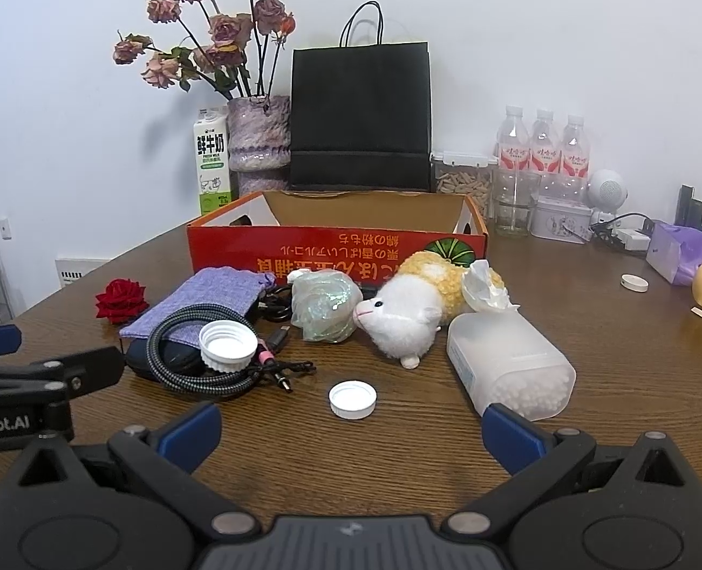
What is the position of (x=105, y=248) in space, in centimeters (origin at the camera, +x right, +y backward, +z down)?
(-76.6, -108.6, -12.4)

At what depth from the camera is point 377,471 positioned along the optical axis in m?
0.207

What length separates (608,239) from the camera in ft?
2.061

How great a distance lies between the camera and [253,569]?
0.043 meters

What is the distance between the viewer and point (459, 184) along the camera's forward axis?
67.3 centimetres

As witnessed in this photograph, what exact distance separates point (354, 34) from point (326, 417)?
75.8cm

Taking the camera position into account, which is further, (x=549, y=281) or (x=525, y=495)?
(x=549, y=281)

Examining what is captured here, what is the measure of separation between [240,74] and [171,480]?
0.756 metres

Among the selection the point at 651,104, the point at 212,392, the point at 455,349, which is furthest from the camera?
the point at 651,104

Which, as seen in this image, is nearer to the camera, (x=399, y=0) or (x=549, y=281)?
(x=549, y=281)

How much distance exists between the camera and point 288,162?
0.758m

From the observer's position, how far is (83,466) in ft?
0.203

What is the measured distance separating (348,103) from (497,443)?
0.674 metres

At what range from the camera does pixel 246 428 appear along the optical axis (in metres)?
0.239

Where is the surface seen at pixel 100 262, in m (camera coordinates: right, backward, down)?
(-0.800, -1.104, -0.084)

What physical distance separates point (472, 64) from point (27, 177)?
57.77 inches

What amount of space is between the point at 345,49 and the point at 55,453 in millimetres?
740

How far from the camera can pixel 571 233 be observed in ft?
2.039

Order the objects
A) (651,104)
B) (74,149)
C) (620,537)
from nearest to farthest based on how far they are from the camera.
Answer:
(620,537)
(651,104)
(74,149)

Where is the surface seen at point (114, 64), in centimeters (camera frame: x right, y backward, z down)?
(-65.1, -84.9, -62.5)

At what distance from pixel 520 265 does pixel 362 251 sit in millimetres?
247

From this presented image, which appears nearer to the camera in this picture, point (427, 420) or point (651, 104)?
point (427, 420)

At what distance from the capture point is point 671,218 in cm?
66.6
